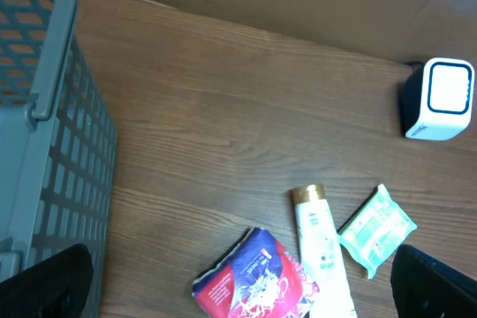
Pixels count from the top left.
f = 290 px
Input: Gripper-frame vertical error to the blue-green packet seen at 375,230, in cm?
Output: It's 22.5 centimeters down in the gripper's frame.
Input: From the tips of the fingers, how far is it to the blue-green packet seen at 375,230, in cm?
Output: 42.3 centimeters, roughly.
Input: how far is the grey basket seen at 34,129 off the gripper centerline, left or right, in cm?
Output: Close to 14.7 centimeters to the left.
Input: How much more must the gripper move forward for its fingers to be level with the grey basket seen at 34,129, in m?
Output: 0.124 meters from the fingertips.
